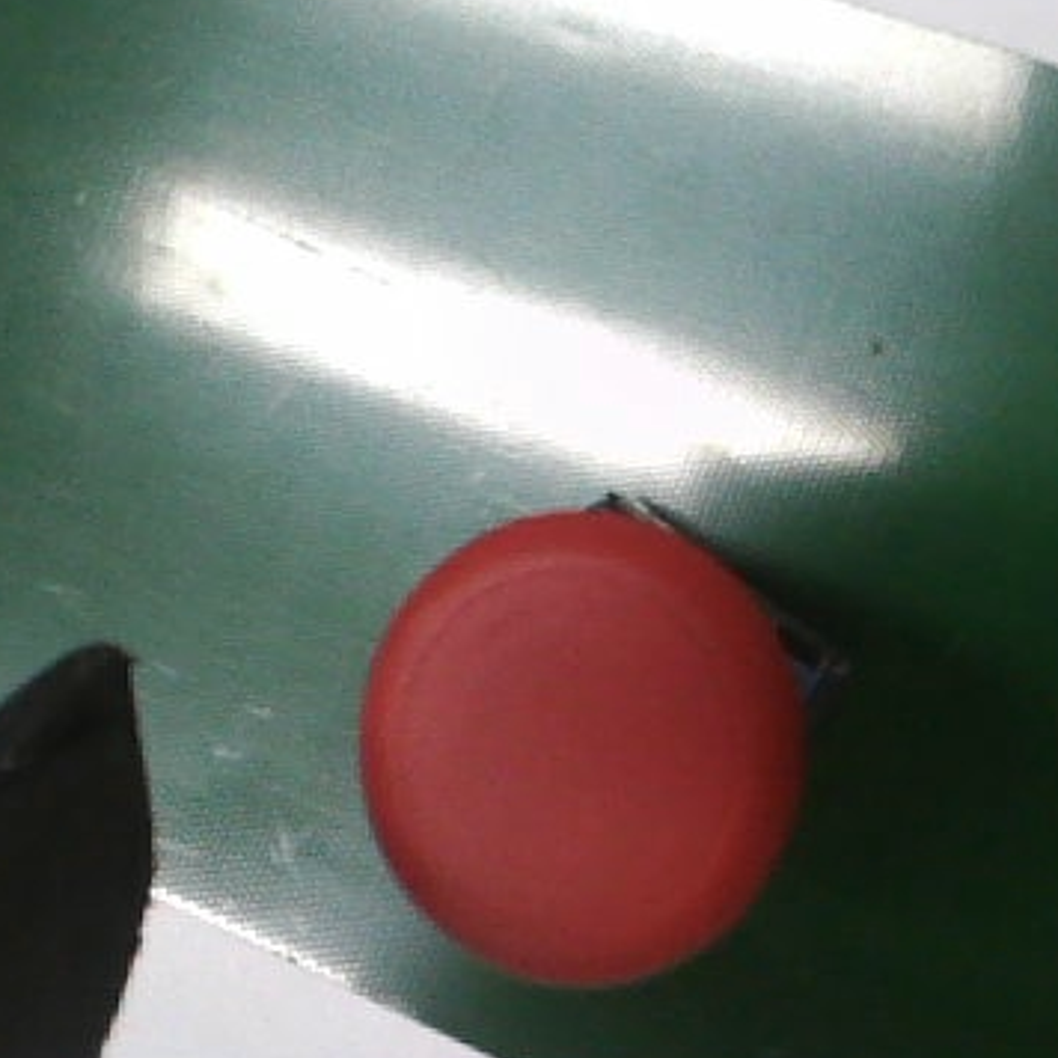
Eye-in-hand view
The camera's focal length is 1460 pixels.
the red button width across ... 3.8 centimeters
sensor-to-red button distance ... 12.5 centimeters
